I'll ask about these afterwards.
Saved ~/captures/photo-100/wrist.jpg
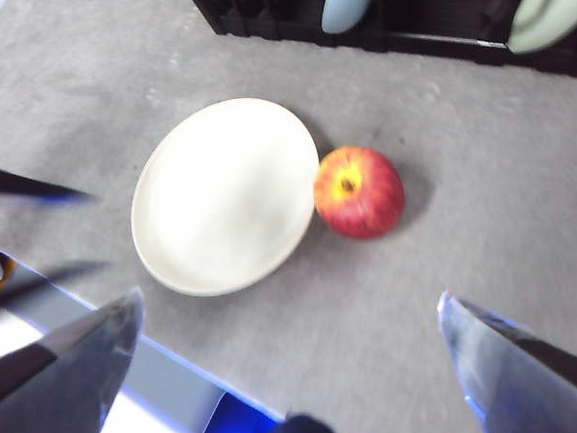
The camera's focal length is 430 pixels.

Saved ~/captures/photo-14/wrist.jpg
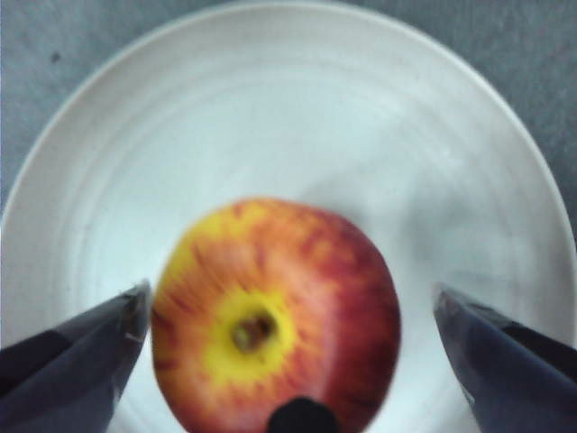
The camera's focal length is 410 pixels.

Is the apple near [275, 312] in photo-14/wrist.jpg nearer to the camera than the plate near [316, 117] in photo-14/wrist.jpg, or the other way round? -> the apple
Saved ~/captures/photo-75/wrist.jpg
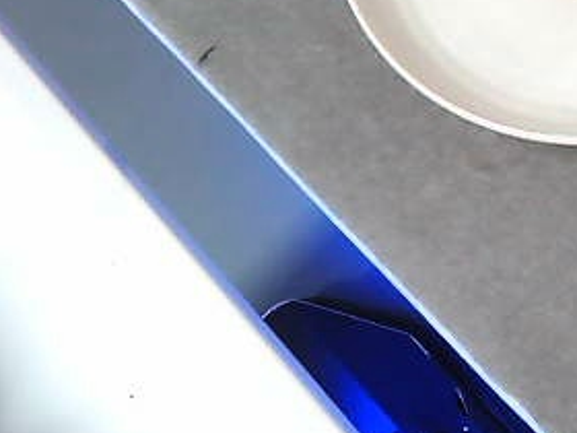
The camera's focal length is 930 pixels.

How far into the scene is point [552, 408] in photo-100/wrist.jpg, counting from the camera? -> around 0.086 m
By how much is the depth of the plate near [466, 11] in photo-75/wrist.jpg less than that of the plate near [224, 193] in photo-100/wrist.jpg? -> 0.084 m
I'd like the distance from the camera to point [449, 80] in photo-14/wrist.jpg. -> around 0.146 m
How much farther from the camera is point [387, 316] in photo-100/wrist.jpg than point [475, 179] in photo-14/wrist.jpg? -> 0.187 m
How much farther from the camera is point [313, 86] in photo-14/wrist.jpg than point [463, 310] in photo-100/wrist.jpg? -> 0.051 m
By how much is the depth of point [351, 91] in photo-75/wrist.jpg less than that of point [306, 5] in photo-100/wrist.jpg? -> 0.106 m
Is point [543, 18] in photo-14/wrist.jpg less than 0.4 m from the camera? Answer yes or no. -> yes
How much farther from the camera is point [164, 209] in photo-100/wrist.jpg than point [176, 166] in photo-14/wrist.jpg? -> 0.290 m
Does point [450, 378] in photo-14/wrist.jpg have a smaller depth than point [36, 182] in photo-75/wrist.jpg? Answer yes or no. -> yes
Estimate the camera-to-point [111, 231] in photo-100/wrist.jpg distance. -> around 0.482 m
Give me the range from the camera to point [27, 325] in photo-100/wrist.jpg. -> around 0.481 m
